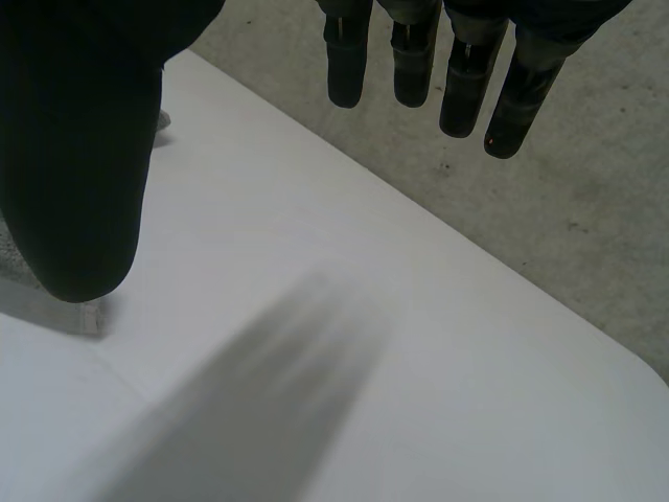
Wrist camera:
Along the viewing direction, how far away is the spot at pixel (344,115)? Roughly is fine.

Maybe 0.69 meters.

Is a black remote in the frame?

No.

